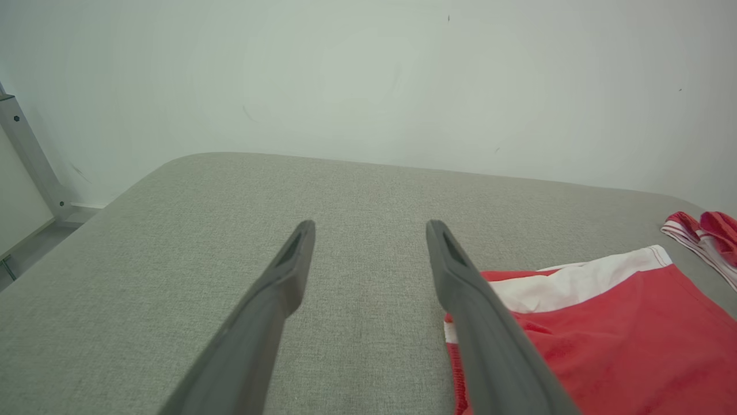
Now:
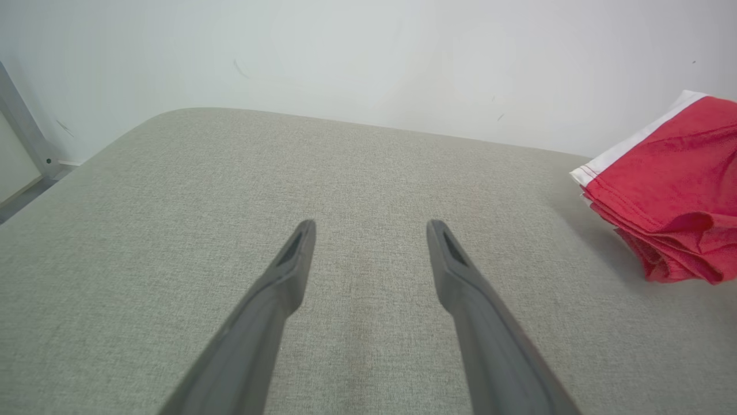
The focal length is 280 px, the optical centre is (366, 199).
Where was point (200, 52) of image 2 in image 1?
[211, 99]
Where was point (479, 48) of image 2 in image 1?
[473, 87]
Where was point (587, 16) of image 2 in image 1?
[573, 54]
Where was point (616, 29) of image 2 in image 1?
[602, 63]
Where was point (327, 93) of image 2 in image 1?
[331, 133]
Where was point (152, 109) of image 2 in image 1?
[163, 153]
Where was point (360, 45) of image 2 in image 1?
[361, 89]
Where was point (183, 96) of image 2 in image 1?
[194, 140]
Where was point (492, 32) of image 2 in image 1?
[483, 72]
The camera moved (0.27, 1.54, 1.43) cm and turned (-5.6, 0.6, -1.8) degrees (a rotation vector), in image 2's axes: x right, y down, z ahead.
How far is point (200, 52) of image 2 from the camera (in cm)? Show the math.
Match in image 1: (211, 99)
Lens distortion: small
Corrected for the turn = (211, 99) rotated by (5.6, -0.6, 1.8) degrees = (204, 61)
Shift in y = 61 - 52 = 9 px, too small to triangulate
Depth ≈ 54.3 cm
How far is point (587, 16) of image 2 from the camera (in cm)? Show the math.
Match in image 1: (573, 54)
Lens distortion: too large to triangulate
Depth ≈ 50.0 cm
